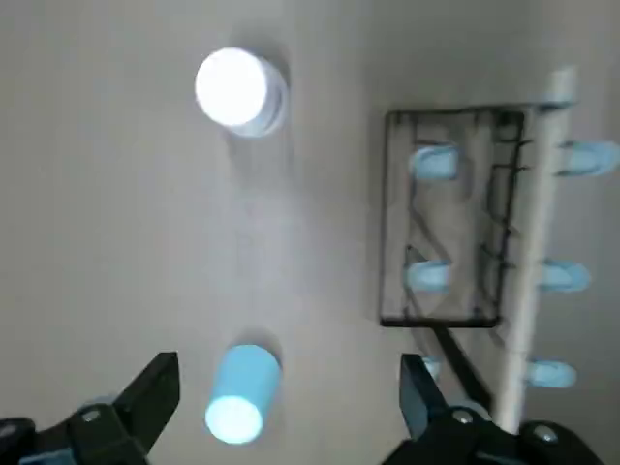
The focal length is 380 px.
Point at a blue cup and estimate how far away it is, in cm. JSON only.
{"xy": [239, 393], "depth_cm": 36.7}
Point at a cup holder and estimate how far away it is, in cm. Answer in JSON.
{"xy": [474, 223], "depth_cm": 39.4}
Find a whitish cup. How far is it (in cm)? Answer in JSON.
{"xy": [237, 89], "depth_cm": 29.3}
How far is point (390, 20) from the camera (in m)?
0.350
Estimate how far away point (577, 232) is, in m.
0.393
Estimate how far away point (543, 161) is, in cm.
20.6
